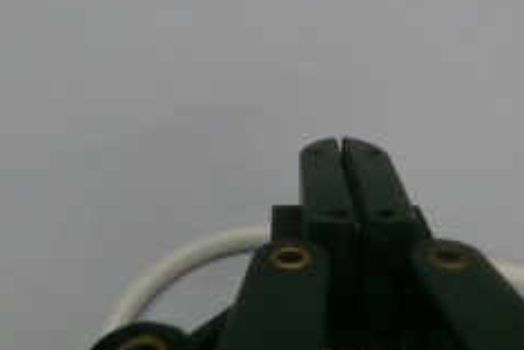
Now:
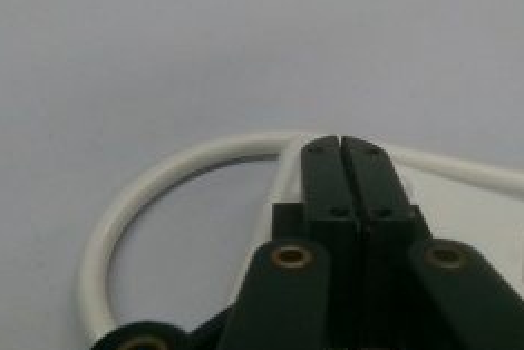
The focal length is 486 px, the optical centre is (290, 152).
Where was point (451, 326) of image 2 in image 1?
on the gripper
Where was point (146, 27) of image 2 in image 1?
[150, 125]
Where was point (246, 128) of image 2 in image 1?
[243, 218]
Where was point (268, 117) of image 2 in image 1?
[263, 206]
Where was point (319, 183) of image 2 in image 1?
on the gripper
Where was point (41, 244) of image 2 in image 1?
[58, 337]
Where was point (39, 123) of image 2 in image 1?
[55, 221]
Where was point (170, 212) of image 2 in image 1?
[175, 302]
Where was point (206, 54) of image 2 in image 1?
[205, 148]
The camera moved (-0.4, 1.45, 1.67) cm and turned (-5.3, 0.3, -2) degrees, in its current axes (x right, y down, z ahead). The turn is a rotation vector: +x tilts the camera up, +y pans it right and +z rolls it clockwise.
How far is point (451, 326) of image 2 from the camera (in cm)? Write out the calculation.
Match in image 1: it moves with the camera, so can't triangulate
Depth by eye: about 5.8 cm
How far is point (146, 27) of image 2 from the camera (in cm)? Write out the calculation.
Match in image 1: (150, 125)
Lens distortion: small
Without the rotation = (150, 125) rotated by (5.3, -0.3, 2) degrees = (148, 74)
Shift in y = 74 - 27 = 47 px
Pixels from centre = 74 - 152 = -78 px
Depth = (focal length * move down - pixels from centre * move ahead) / shift = (486 * 1.45 - (-78) * 1.67) / 47 = (704.7 - (-130.26)) / 47 = 834.96 / 47 = 17.8 cm
